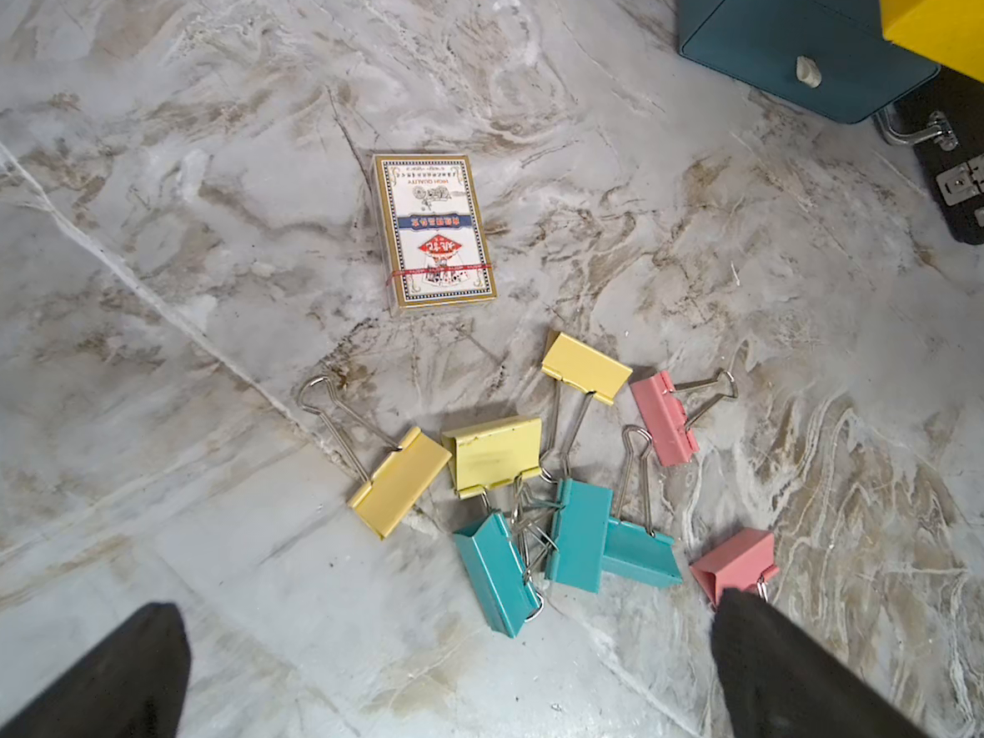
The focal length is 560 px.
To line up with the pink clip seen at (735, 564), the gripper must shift right.
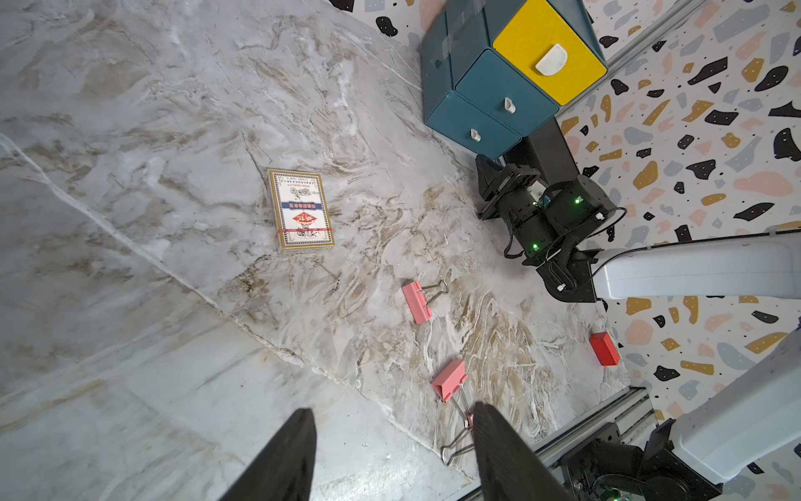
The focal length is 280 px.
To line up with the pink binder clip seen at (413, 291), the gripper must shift right.
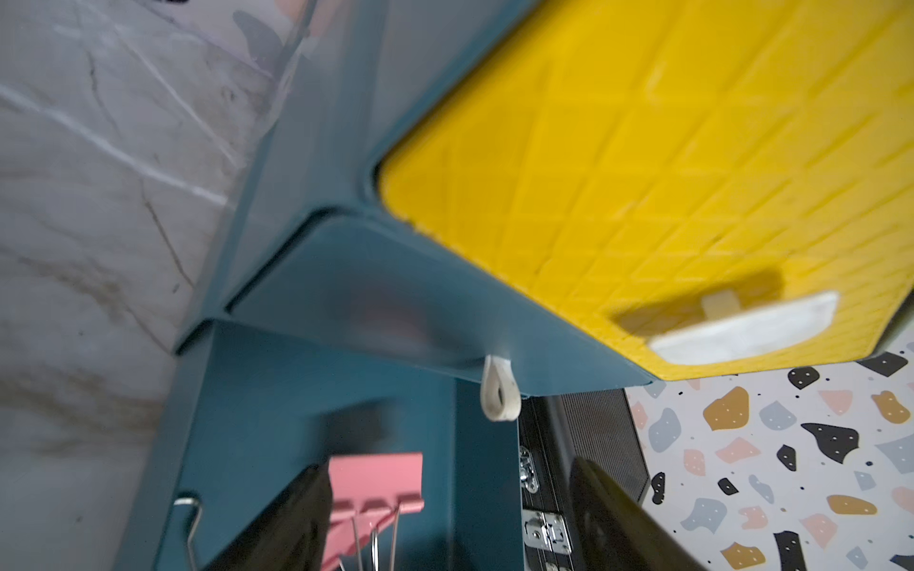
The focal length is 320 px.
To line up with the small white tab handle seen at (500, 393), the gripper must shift right.
